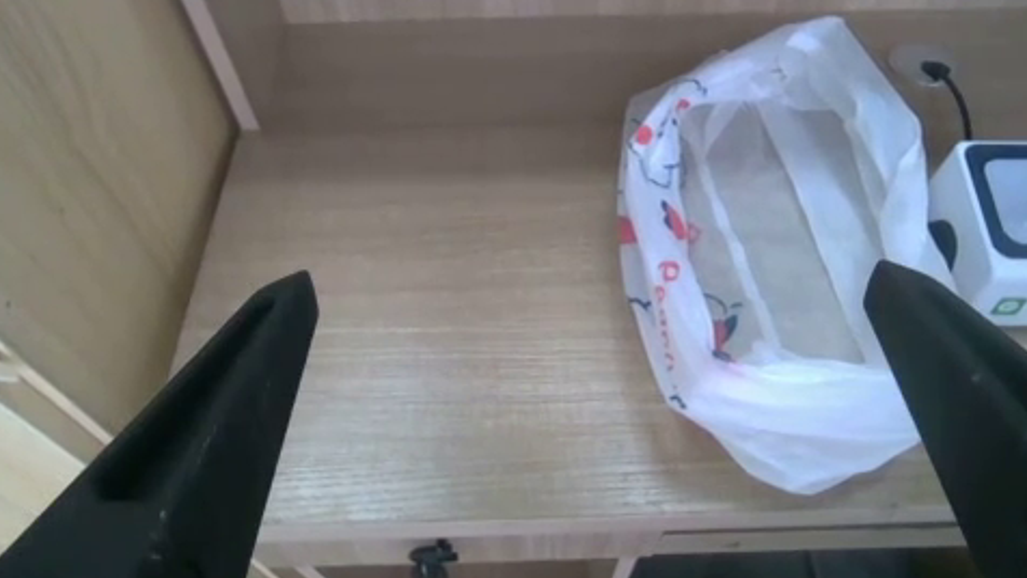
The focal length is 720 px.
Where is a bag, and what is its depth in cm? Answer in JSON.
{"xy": [773, 197], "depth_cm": 54.1}
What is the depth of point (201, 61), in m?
0.539
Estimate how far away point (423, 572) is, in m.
0.467
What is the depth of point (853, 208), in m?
0.526
